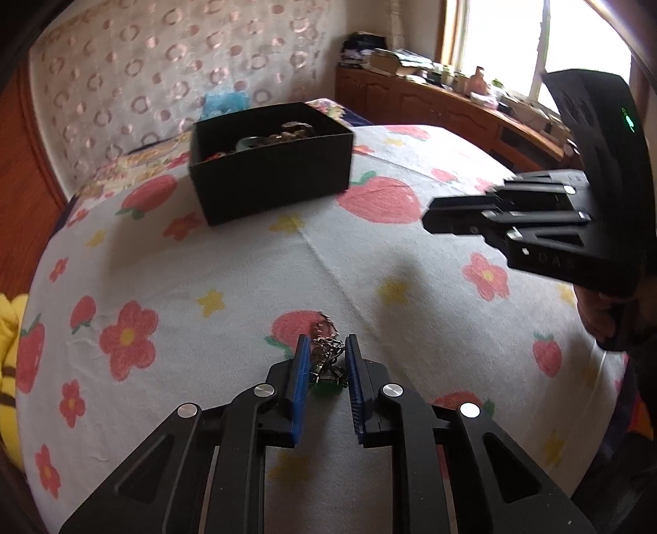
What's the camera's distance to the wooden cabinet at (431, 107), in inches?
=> 45.2
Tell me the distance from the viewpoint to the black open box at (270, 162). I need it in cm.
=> 16.5
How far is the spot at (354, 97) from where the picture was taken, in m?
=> 1.672
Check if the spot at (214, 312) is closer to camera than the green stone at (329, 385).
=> No.
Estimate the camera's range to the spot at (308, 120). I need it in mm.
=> 236
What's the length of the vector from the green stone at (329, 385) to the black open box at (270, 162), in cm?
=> 15.0
